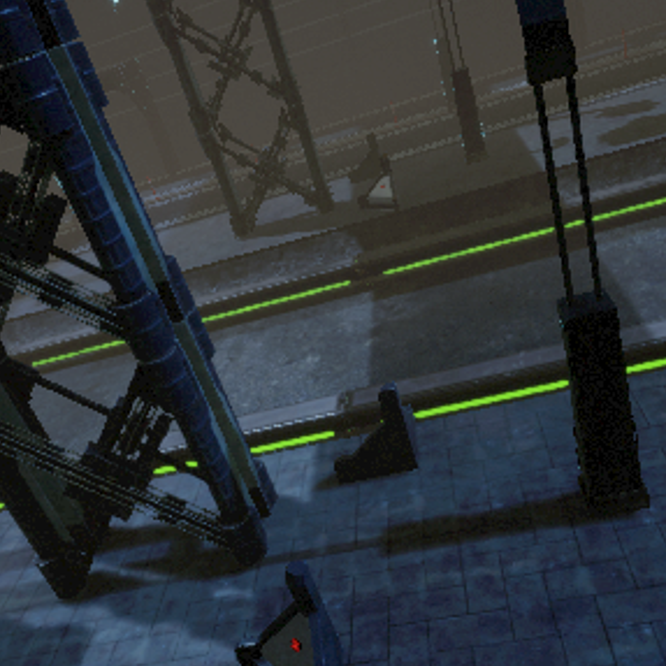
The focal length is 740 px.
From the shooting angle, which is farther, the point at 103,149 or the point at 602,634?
the point at 103,149

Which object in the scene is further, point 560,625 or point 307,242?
point 307,242

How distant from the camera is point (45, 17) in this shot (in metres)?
7.18

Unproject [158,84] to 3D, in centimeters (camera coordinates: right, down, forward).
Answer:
(-754, -1051, 3297)

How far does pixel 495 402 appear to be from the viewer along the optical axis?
40.2 ft

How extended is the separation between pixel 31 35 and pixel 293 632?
5.95 meters

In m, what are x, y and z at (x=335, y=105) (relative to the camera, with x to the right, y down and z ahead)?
(0.07, -9.65, 33.13)

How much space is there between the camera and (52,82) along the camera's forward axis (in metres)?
6.78

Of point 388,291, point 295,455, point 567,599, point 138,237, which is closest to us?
point 567,599

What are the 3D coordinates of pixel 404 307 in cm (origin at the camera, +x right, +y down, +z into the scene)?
(163, -49, 1704)

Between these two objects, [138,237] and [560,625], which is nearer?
[560,625]

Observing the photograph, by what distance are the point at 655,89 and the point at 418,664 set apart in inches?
803

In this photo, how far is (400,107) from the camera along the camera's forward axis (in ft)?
104

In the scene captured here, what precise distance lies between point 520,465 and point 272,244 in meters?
12.6

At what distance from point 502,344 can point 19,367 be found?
344 inches

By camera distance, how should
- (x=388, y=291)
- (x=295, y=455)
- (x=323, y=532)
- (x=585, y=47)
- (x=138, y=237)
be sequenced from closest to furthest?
(x=138, y=237) → (x=323, y=532) → (x=295, y=455) → (x=388, y=291) → (x=585, y=47)

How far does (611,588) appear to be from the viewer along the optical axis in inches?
284

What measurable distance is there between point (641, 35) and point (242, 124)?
16428 millimetres

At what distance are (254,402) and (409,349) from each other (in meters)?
3.37

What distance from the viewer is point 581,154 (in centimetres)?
661

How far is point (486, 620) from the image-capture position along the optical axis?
7.29 metres

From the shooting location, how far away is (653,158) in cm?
1859

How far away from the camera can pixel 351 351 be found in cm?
1589
